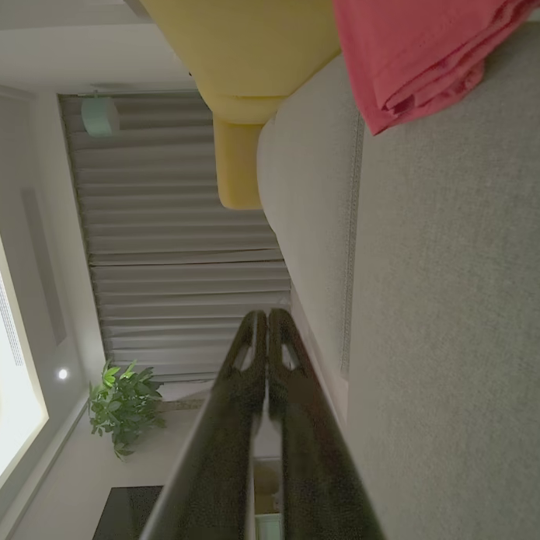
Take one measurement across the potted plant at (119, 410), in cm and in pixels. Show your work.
Actual size ≈ 59.3 cm
Edge pixels: (90, 414), (157, 406)
Size in pixels = √((157 − 90)² + (414 − 406)²) = 67 px
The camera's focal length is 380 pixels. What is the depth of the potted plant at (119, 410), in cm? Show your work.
Depth = focal length × actual size ÷ size in pixels = 380 × 59.3 ÷ 67 = 336.3 cm
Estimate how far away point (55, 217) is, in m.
3.679
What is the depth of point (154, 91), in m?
3.361
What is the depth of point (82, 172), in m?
3.599
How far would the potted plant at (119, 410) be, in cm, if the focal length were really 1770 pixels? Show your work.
Depth = focal length × actual size ÷ size in pixels = 1770 × 59.3 ÷ 67 = 1566.6 cm
